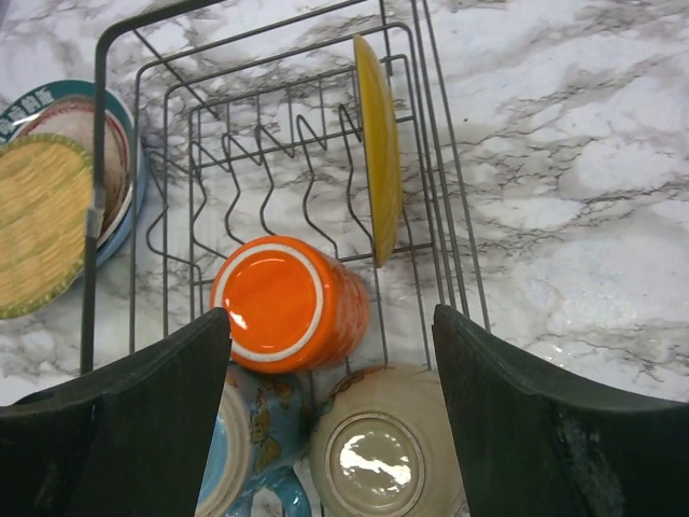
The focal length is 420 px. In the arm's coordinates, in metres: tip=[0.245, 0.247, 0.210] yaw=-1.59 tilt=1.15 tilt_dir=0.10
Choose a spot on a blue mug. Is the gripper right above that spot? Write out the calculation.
Blue mug: pixel (264, 422)
Spot straight below the gripper: (406, 347)
Error right in the picture ≈ -0.064 m
Error up in the picture ≈ -0.045 m
Picture right, in the arm's axes = (cos(yaw), sin(yaw)) = (cos(-1.59), sin(-1.59)) = (-0.019, -1.000)
Picture up, in the arm's axes = (-sin(yaw), cos(yaw)) = (1.000, -0.019)
Move = error right × picture right + error up × picture up = -0.064 × (-0.019, -1.000) + (-0.045) × (1.000, -0.019) = (-0.044, 0.065) m
Target = tip + move = (0.245, 0.247) + (-0.044, 0.065) = (0.201, 0.312) m
Length of the move = √((-0.044)² + 0.065²) = 0.078 m
Lined up (within 0.02 m)? 0.078 ≥ 0.02, so no
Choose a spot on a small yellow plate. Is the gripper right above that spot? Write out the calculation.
Small yellow plate: pixel (381, 140)
Spot straight below the gripper: (406, 347)
Error right in the picture ≈ 0.010 m, ignoring height (the point only appears left of the landing spot because of the viewpoint)
Error up in the picture ≈ 0.099 m
Picture right, in the arm's axes = (cos(yaw), sin(yaw)) = (cos(-1.59), sin(-1.59)) = (-0.019, -1.000)
Picture up, in the arm's axes = (-sin(yaw), cos(yaw)) = (1.000, -0.019)
Move = error right × picture right + error up × picture up = 0.010 × (-0.019, -1.000) + 0.099 × (1.000, -0.019) = (0.099, -0.012) m
Target = tip + move = (0.245, 0.247) + (0.099, -0.012) = (0.344, 0.235) m
Length of the move = √(0.099² + (-0.012)²) = 0.100 m
Lined up (within 0.02 m)? 0.100 ≥ 0.02, so no
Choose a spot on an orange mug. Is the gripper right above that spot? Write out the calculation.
Orange mug: pixel (295, 306)
Spot straight below the gripper: (406, 347)
Error right in the picture ≈ -0.048 m
Error up in the picture ≈ 0.018 m
Picture right, in the arm's axes = (cos(yaw), sin(yaw)) = (cos(-1.59), sin(-1.59)) = (-0.019, -1.000)
Picture up, in the arm's axes = (-sin(yaw), cos(yaw)) = (1.000, -0.019)
Move = error right × picture right + error up × picture up = -0.048 × (-0.019, -1.000) + 0.018 × (1.000, -0.019) = (0.019, 0.048) m
Target = tip + move = (0.245, 0.247) + (0.019, 0.048) = (0.264, 0.295) m
Length of the move = √(0.019² + 0.048²) = 0.052 m
Lined up (within 0.02 m)? 0.052 ≥ 0.02, so no
